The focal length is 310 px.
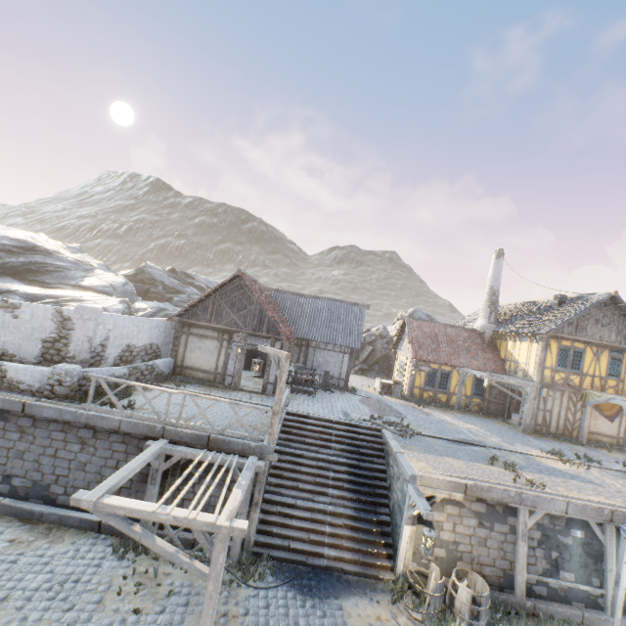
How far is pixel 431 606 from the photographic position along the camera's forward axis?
834 cm

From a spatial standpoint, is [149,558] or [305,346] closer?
[149,558]

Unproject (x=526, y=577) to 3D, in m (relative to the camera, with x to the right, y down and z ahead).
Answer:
(6.56, 8.12, 9.60)

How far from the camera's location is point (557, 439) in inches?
709

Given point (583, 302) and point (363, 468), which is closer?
point (363, 468)

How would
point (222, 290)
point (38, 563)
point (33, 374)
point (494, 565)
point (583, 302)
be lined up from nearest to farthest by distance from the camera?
1. point (38, 563)
2. point (494, 565)
3. point (33, 374)
4. point (222, 290)
5. point (583, 302)

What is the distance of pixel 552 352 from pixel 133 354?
2265 cm

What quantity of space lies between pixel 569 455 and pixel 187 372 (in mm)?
19372

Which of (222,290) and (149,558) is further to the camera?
(222,290)

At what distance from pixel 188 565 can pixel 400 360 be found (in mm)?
20174

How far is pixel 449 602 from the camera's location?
9047mm

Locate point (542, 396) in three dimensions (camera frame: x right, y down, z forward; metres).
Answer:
(13.20, 4.81, 18.02)

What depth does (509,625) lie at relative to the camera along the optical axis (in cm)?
877

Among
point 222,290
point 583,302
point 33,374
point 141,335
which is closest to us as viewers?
point 33,374

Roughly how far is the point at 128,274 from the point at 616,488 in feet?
129

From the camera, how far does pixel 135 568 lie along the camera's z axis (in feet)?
27.2

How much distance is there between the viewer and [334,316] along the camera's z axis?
72.4ft

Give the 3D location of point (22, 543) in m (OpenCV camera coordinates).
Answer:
(-7.98, 6.34, 8.62)

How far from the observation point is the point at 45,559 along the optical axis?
27.0 ft

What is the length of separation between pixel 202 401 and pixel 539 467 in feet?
46.1

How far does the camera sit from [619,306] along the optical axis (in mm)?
18109

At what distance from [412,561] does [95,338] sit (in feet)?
43.5

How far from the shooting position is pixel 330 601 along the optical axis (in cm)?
856
